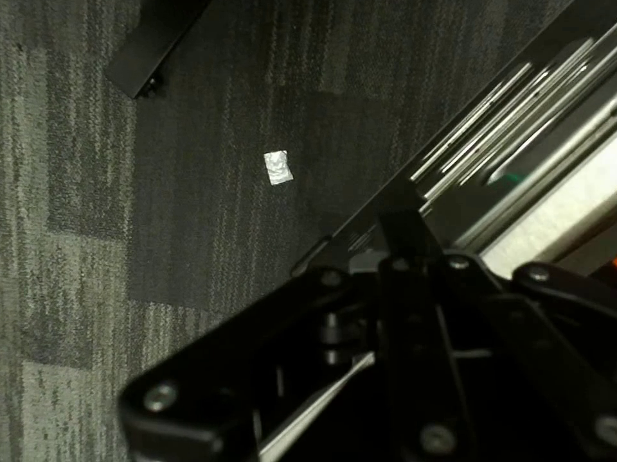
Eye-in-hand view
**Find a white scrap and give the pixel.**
(278, 169)

